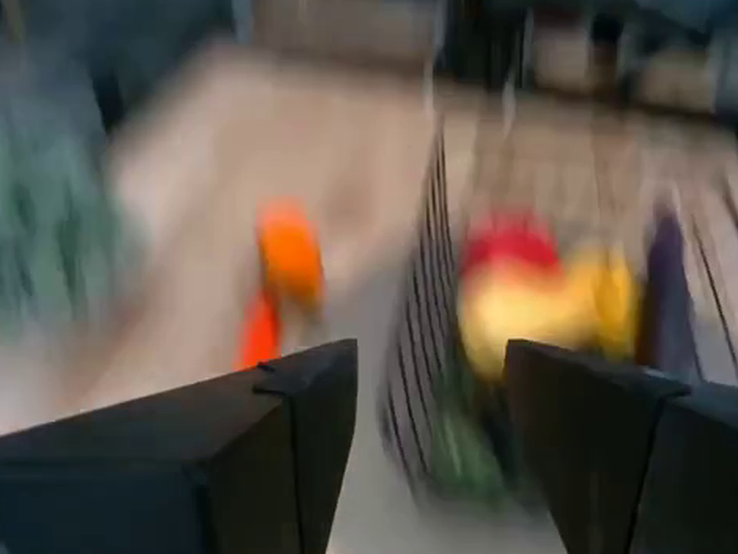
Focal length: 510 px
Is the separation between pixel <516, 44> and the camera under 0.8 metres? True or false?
true
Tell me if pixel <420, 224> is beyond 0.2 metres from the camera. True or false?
true
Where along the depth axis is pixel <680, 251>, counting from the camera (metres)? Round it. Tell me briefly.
About 0.36 metres.
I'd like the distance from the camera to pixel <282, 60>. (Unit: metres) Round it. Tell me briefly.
0.67 metres or so.
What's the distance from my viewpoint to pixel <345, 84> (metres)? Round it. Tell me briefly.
Around 0.64 metres.
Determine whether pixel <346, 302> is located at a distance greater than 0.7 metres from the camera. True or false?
false
